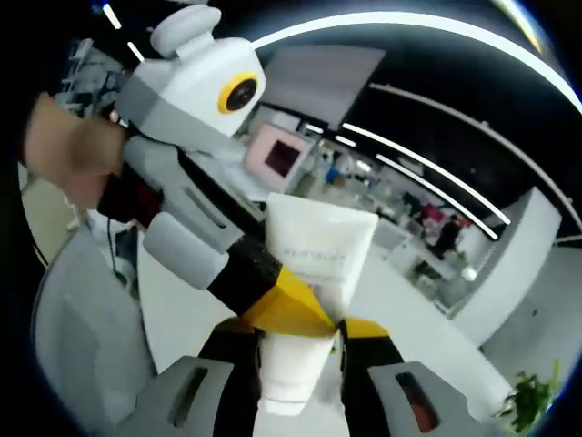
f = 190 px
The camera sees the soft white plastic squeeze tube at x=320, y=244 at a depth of nine centimetres.
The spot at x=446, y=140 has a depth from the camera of two hundred sixty-six centimetres.
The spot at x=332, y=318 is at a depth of ten centimetres.
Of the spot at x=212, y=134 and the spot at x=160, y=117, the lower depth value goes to the spot at x=160, y=117.
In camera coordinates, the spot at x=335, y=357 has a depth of thirty-six centimetres.
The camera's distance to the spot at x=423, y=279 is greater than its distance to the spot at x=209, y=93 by one hundred eighty-one centimetres.
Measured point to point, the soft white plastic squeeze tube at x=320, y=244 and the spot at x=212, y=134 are nine centimetres apart.
